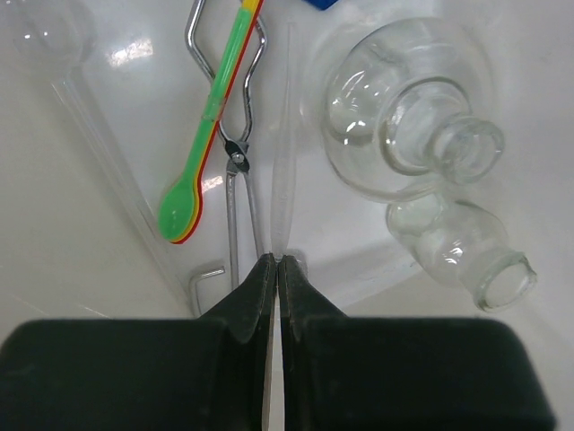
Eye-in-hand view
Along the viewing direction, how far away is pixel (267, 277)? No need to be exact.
Approx. 11 cm.
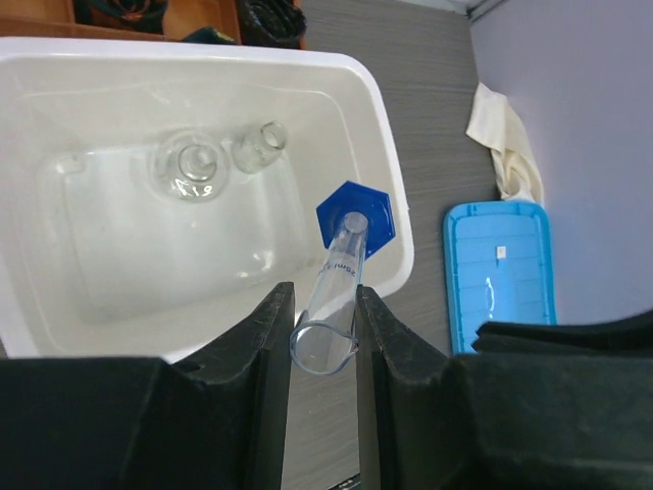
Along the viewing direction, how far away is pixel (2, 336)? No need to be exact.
Approx. 23 cm.
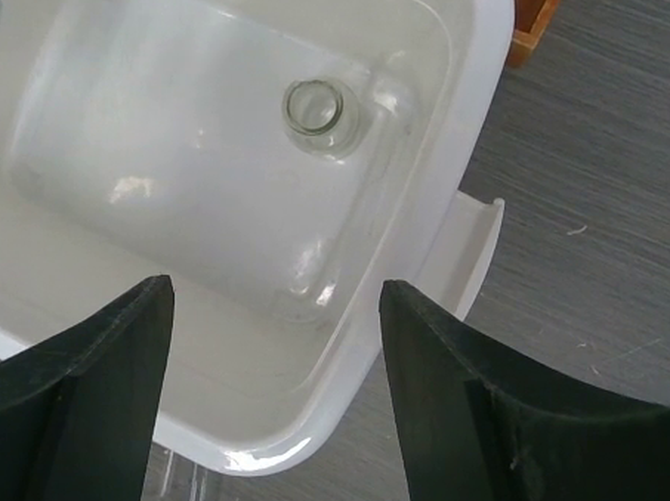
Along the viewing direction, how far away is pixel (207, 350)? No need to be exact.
Approx. 32 cm.
